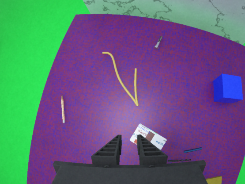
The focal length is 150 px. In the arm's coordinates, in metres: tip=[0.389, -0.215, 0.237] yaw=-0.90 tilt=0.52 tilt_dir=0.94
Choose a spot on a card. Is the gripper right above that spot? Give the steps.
Card: pixel (148, 136)
Spot straight below the gripper: (142, 132)
Offset right in the picture ≈ 0.018 m
Offset up in the picture ≈ -0.011 m
Picture right, in the arm's axes = (cos(yaw), sin(yaw)) = (cos(-0.90), sin(-0.90)) = (0.622, -0.783)
Picture up, in the arm's axes = (-sin(yaw), cos(yaw)) = (0.783, 0.622)
Move = offset right * picture right + offset up * picture up = 0.018 * (0.622, -0.783) + (-0.011) * (0.783, 0.622) = (0.003, -0.021) m
New position = tip + move = (0.389, -0.215) + (0.003, -0.021) = (0.392, -0.236) m
Length of the move = sqrt(0.003^2 + (-0.021)^2) = 0.021 m
Lined up (within 0.02 m)? 0.021 >= 0.02, so no
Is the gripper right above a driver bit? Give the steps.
Driver bit: pixel (192, 150)
Spot straight below the gripper: (142, 132)
Offset right in the picture ≈ 0.138 m
Offset up in the picture ≈ -0.052 m
Picture right, in the arm's axes = (cos(yaw), sin(yaw)) = (cos(-0.90), sin(-0.90)) = (0.622, -0.783)
Picture up, in the arm's axes = (-sin(yaw), cos(yaw)) = (0.783, 0.622)
Move = offset right * picture right + offset up * picture up = 0.138 * (0.622, -0.783) + (-0.052) * (0.783, 0.622) = (0.045, -0.140) m
New position = tip + move = (0.389, -0.215) + (0.045, -0.140) = (0.434, -0.355) m
Length of the move = sqrt(0.045^2 + (-0.140)^2) = 0.147 m
Lined up (within 0.02 m)? 0.147 >= 0.02, so no
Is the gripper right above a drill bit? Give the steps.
Drill bit: pixel (178, 160)
Spot straight below the gripper: (142, 132)
Offset right in the picture ≈ 0.097 m
Offset up in the picture ≈ -0.078 m
Picture right, in the arm's axes = (cos(yaw), sin(yaw)) = (cos(-0.90), sin(-0.90)) = (0.622, -0.783)
Picture up, in the arm's axes = (-sin(yaw), cos(yaw)) = (0.783, 0.622)
Move = offset right * picture right + offset up * picture up = 0.097 * (0.622, -0.783) + (-0.078) * (0.783, 0.622) = (-0.001, -0.124) m
New position = tip + move = (0.389, -0.215) + (-0.001, -0.124) = (0.388, -0.339) m
Length of the move = sqrt((-0.001)^2 + (-0.124)^2) = 0.124 m
Lined up (within 0.02 m)? 0.124 >= 0.02, so no
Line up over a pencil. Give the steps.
Pencil: pixel (62, 109)
Spot straight below the gripper: (142, 132)
Offset right in the picture ≈ -0.243 m
Offset up in the picture ≈ 0.065 m
Picture right, in the arm's axes = (cos(yaw), sin(yaw)) = (cos(-0.90), sin(-0.90)) = (0.622, -0.783)
Picture up, in the arm's axes = (-sin(yaw), cos(yaw)) = (0.783, 0.622)
Move = offset right * picture right + offset up * picture up = -0.243 * (0.622, -0.783) + 0.065 * (0.783, 0.622) = (-0.100, 0.231) m
New position = tip + move = (0.389, -0.215) + (-0.100, 0.231) = (0.289, 0.016) m
Length of the move = sqrt((-0.100)^2 + 0.231^2) = 0.252 m
Lined up to begin with (within 0.02 m)? 0.252 >= 0.02, so no
